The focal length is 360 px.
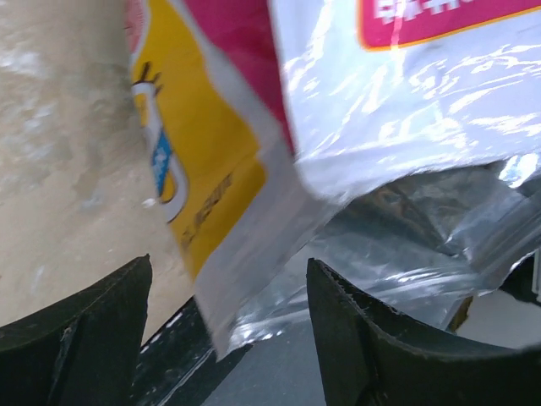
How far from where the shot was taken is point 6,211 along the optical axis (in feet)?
0.764

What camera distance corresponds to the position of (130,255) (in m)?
0.302

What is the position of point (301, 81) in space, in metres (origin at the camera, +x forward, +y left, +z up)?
(0.105, -0.009, 0.035)

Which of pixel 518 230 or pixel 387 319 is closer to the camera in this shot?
pixel 387 319

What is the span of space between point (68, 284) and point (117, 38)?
7.45 inches

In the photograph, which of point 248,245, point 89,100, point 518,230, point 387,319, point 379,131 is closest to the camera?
point 387,319

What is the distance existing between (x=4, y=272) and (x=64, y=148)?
9.7 centimetres

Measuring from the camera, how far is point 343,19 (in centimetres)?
10.8

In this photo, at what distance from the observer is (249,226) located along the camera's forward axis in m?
0.143

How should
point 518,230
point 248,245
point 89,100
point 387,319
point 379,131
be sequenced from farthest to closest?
point 89,100 > point 518,230 > point 248,245 > point 379,131 > point 387,319

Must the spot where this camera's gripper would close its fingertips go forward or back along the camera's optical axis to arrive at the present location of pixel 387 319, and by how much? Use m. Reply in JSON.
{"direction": "back", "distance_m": 0.060}

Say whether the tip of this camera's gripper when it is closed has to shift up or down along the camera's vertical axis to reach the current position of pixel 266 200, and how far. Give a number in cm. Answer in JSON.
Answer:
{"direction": "up", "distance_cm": 2.7}

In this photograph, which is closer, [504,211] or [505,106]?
[505,106]

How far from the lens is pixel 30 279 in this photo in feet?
0.828

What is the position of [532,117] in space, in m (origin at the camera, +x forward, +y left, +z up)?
(0.120, -0.083, 0.027)

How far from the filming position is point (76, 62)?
0.794ft

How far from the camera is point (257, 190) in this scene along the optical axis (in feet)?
0.455

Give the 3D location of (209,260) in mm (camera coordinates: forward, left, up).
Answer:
(165, 28, -26)

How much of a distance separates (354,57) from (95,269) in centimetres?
26.0

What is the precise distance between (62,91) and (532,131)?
26.1cm

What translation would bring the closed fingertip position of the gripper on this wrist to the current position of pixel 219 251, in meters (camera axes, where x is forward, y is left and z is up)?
(0.012, 0.006, 0.004)

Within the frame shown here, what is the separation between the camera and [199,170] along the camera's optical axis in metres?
0.164

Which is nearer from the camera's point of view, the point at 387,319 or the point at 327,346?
the point at 387,319

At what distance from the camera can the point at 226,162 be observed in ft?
0.495

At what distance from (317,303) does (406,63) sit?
0.083m

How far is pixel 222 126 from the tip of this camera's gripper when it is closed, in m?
0.058

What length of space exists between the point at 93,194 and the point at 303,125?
219mm
